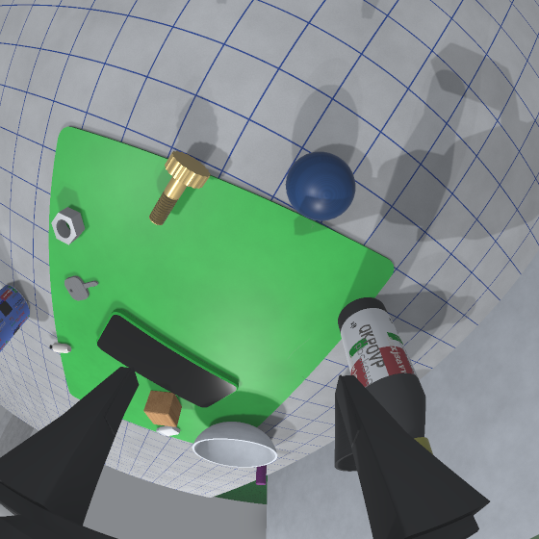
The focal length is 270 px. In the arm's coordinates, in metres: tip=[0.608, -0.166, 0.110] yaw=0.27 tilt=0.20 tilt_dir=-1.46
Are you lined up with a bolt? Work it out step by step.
Bolt: at (185, 174)
Spot straight below the gripper: (253, 246)
Offset right in the picture: about -0.038 m
Offset up in the picture: about 0.059 m
Picture right, in the arm's axes = (cos(yaw), sin(yaw)) = (cos(0.27), sin(0.27)) = (0.964, 0.267)
Picture up, in the arm's axes = (-sin(yaw), cos(yaw)) = (-0.267, 0.964)
Move = offset right * picture right + offset up * picture up = -0.038 * (0.964, 0.267) + 0.059 * (-0.267, 0.964) = (-0.052, 0.047) m
Target = tip + move = (0.608, -0.166) + (-0.052, 0.047) = (0.556, -0.119) m
Length of the move = sqrt((-0.052)^2 + 0.047^2) = 0.070 m
Lined up (within 0.02 m)? 0.070 >= 0.02, so no
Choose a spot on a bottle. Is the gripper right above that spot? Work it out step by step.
Bottle: at (383, 364)
Spot straight below the gripper: (253, 246)
Offset right in the picture: about 0.090 m
Offset up in the picture: about -0.046 m
Picture right, in the arm's axes = (cos(yaw), sin(yaw)) = (cos(0.27), sin(0.27)) = (0.964, 0.267)
Picture up, in the arm's axes = (-sin(yaw), cos(yaw)) = (-0.267, 0.964)
Move = offset right * picture right + offset up * picture up = 0.090 * (0.964, 0.267) + (-0.046) * (-0.267, 0.964) = (0.099, -0.020) m
Target = tip + move = (0.608, -0.166) + (0.099, -0.020) = (0.707, -0.186) m
Length of the move = sqrt(0.099^2 + (-0.020)^2) = 0.101 m
Lined up (within 0.02 m)? 0.101 >= 0.02, so no
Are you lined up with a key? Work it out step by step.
Key: at (78, 287)
Spot straight below the gripper: (253, 246)
Offset right in the picture: about -0.173 m
Offset up in the picture: about -0.044 m
Picture right, in the arm's axes = (cos(yaw), sin(yaw)) = (cos(0.27), sin(0.27)) = (0.964, 0.267)
Picture up, in the arm's axes = (-sin(yaw), cos(yaw)) = (-0.267, 0.964)
Move = offset right * picture right + offset up * picture up = -0.173 * (0.964, 0.267) + (-0.044) * (-0.267, 0.964) = (-0.155, -0.089) m
Target = tip + move = (0.608, -0.166) + (-0.155, -0.089) = (0.453, -0.255) m
Length of the move = sqrt((-0.155)^2 + (-0.089)^2) = 0.179 m
Lined up (within 0.02 m)? 0.179 >= 0.02, so no
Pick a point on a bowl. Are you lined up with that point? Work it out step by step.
Bowl: at (234, 448)
Spot straight below the gripper: (253, 246)
Offset right in the picture: about -0.033 m
Offset up in the picture: about -0.335 m
Picture right, in the arm's axes = (cos(yaw), sin(yaw)) = (cos(0.27), sin(0.27)) = (0.964, 0.267)
Picture up, in the arm's axes = (-sin(yaw), cos(yaw)) = (-0.267, 0.964)
Move = offset right * picture right + offset up * picture up = -0.033 * (0.964, 0.267) + (-0.335) * (-0.267, 0.964) = (0.058, -0.332) m
Target = tip + move = (0.608, -0.166) + (0.058, -0.332) = (0.666, -0.498) m
Length of the move = sqrt(0.058^2 + (-0.332)^2) = 0.337 m
Lined up (within 0.02 m)? 0.337 >= 0.02, so no
